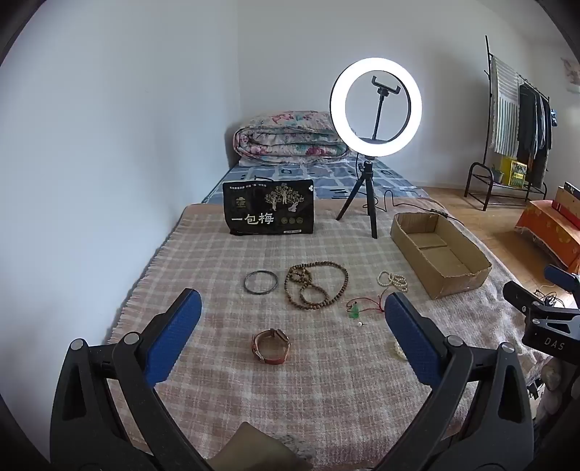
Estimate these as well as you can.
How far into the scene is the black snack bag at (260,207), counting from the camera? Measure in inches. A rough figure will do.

Roughly 23in.

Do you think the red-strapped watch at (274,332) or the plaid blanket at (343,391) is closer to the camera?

The plaid blanket.

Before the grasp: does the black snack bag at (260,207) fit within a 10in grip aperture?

Yep.

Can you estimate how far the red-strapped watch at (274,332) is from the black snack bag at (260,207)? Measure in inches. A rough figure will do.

Roughly 13in.

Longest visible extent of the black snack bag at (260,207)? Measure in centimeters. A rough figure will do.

Roughly 23cm.

